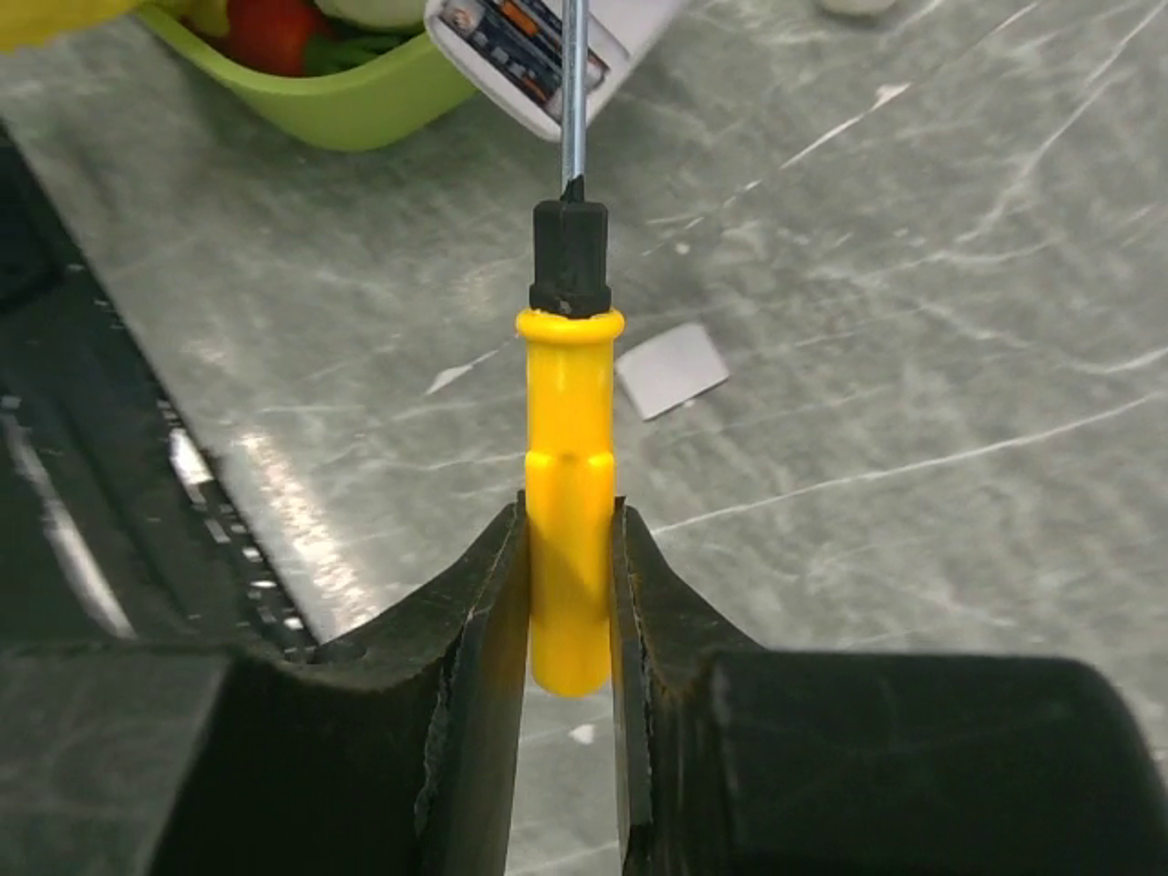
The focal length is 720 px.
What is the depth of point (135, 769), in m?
0.031
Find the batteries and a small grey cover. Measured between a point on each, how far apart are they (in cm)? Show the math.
Batteries: pixel (504, 31), depth: about 19.6 cm
Small grey cover: pixel (674, 371), depth: about 35.6 cm
Difference across the image: about 10.2 cm
Depth difference = 35.6 - 19.6 = 16.0 cm
Total distance = sqrt(difference across the image^2 + depth difference^2) = sqrt(10.2^2 + 16.0^2) = 19.0 cm
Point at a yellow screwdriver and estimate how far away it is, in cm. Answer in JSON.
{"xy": [566, 493], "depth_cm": 12.8}
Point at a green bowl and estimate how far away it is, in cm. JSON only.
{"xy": [347, 110], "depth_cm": 32.4}
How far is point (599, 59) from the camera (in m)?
0.203
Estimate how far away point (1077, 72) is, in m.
0.423
